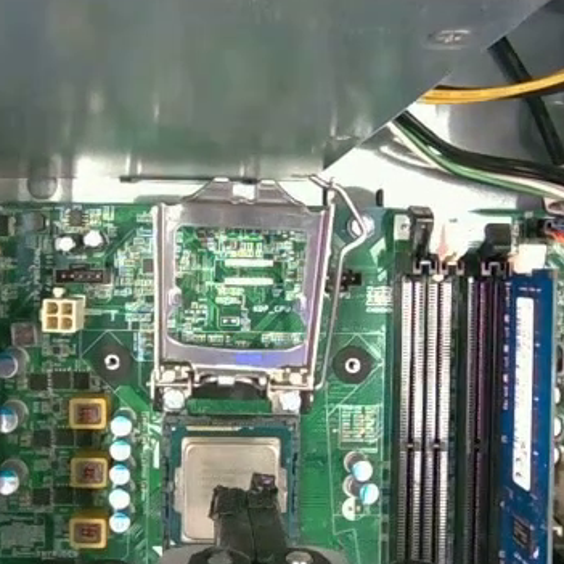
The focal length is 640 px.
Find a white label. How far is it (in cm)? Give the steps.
Location: (523, 304)
Edges: (521, 487), (525, 298)
Span in pixels = √((525 - 521)² + (487 - 298)²) = 189 px
Real span ≈ 5.4 cm
Distance = focal length × real span / span in pixels = 640 × 5.4 / 189 = 18.3 cm
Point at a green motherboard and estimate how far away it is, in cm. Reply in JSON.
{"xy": [12, 383], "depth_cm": 20.1}
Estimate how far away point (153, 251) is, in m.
0.200
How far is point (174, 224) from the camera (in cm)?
18.1
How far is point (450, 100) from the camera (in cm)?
17.0
